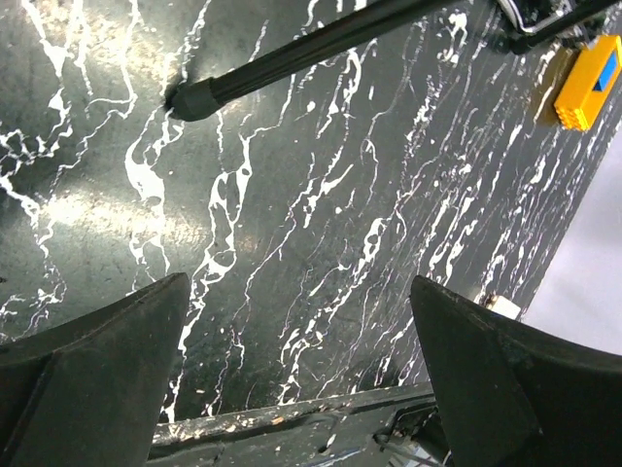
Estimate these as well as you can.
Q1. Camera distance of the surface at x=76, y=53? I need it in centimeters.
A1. 17.3 centimeters.

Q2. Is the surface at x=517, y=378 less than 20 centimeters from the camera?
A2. Yes.

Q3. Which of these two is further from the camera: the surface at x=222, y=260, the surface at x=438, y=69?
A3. The surface at x=438, y=69.

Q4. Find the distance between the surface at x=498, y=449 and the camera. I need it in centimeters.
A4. 8.4 centimeters.

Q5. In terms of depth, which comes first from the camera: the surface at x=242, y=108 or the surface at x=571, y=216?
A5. The surface at x=242, y=108.

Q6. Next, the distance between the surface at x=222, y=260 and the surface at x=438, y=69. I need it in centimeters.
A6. 24.9 centimeters.

